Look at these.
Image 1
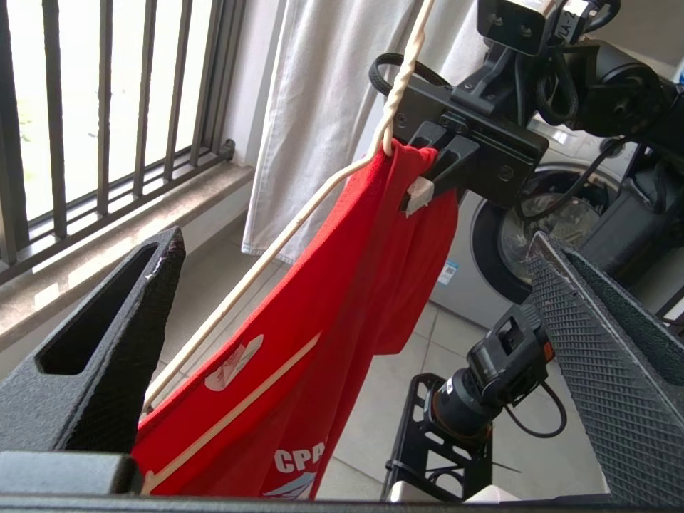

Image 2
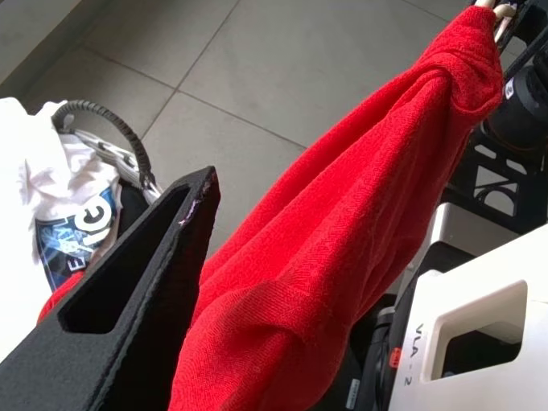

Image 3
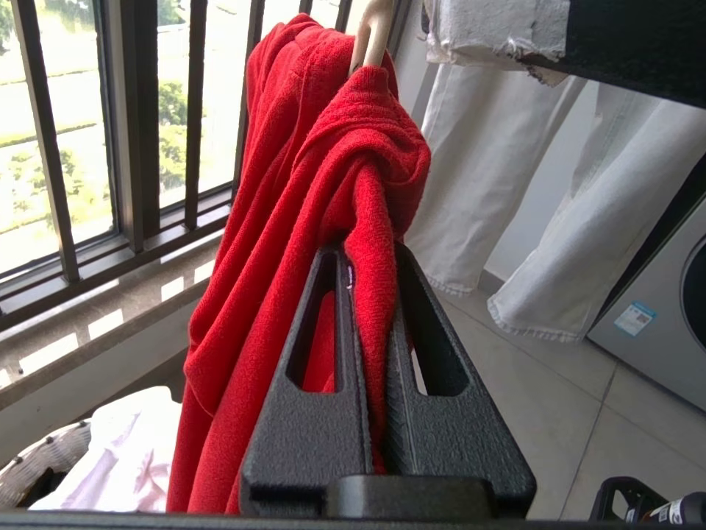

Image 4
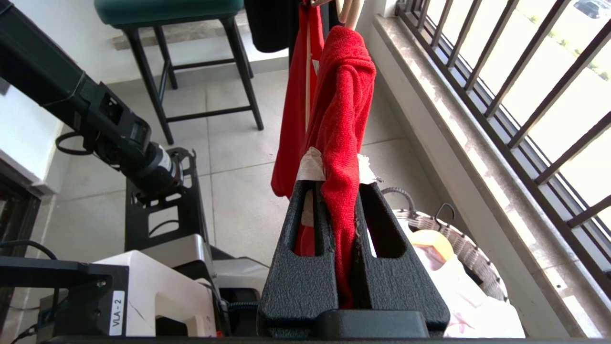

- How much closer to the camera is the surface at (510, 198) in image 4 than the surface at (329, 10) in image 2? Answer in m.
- 0.529 metres
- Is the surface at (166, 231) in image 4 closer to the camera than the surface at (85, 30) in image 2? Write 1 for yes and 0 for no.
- 1
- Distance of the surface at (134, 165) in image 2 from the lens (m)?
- 0.714 metres
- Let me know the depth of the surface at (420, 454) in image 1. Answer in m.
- 0.676 metres
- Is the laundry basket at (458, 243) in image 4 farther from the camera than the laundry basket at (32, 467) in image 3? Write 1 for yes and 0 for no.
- 1
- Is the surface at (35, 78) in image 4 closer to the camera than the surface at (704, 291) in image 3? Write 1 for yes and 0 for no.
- 1
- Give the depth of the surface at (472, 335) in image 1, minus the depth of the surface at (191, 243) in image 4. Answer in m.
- 1.142 metres
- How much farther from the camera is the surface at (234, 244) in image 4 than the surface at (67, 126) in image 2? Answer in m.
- 0.397 metres
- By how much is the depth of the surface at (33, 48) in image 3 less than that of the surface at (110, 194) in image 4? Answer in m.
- 0.655 metres
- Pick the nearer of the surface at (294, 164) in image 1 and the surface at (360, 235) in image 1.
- the surface at (360, 235) in image 1
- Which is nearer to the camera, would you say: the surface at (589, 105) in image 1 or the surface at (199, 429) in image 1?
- the surface at (199, 429) in image 1
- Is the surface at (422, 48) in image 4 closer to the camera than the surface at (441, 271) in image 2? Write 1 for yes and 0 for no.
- 0
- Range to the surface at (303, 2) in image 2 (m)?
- 1.387 metres
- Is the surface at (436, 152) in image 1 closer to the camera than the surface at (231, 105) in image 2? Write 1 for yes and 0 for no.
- 1
